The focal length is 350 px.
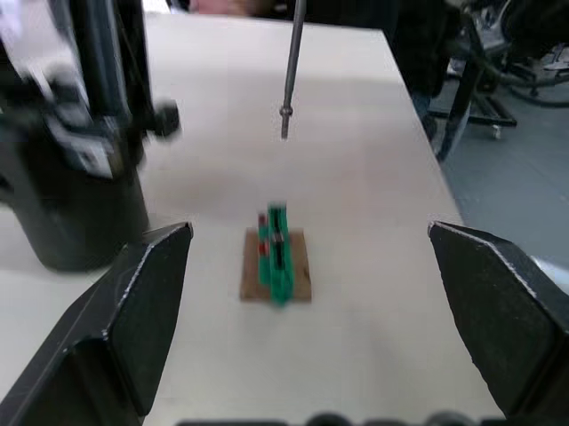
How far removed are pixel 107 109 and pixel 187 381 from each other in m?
0.087

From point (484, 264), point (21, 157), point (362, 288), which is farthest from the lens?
point (362, 288)

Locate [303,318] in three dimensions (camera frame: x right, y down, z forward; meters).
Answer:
(0.008, 0.039, 0.126)

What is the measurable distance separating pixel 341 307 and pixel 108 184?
97mm

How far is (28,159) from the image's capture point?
0.334 feet

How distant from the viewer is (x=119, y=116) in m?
0.108

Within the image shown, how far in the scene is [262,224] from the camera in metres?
0.154

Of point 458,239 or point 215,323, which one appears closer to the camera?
point 458,239

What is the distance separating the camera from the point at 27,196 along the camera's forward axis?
0.112 m

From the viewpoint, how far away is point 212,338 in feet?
0.387

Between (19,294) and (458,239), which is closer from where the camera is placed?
(458,239)

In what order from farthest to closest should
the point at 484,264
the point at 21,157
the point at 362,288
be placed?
the point at 362,288
the point at 21,157
the point at 484,264

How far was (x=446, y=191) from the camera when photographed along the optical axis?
0.641 feet

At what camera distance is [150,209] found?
0.172 m

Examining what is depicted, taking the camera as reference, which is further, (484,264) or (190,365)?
(190,365)

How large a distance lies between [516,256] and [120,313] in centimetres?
7.8

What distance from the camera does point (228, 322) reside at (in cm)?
12.3

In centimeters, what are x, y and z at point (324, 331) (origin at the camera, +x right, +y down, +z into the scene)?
(1.6, 4.3, 12.2)

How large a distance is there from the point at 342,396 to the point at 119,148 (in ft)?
0.339

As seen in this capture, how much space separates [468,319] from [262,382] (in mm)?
63

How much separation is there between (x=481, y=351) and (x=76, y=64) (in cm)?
12.8

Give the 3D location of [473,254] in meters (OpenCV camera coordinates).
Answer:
(0.044, 0.010, 0.077)

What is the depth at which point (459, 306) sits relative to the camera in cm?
8.2
